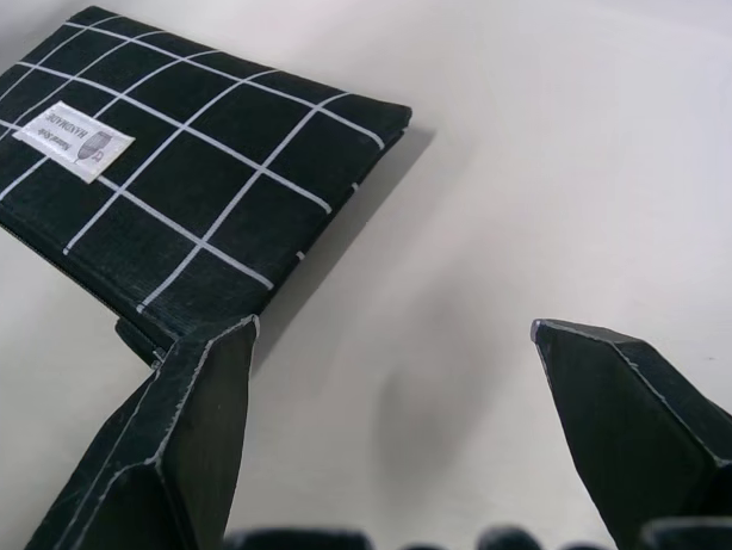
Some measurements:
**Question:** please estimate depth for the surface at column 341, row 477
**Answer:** 14.5 centimeters.

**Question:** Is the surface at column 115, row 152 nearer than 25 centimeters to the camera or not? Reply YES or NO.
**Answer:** YES.

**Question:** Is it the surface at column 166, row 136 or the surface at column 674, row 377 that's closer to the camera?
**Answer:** The surface at column 674, row 377.

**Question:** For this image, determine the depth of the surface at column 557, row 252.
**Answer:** 16.9 centimeters.

